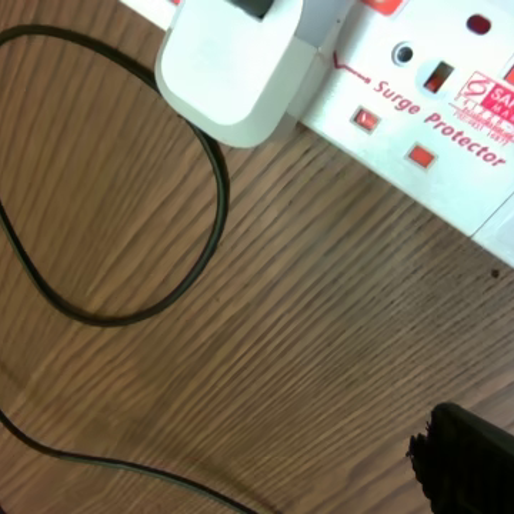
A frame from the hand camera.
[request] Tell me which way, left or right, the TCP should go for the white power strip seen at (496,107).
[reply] I'm going with right.
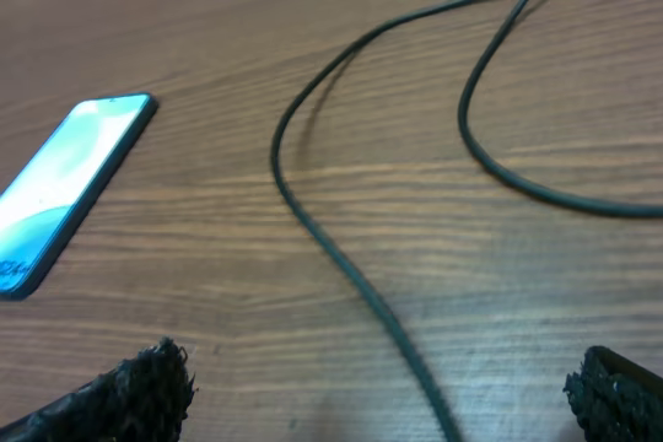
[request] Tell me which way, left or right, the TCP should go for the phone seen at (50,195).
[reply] I'm going with left.
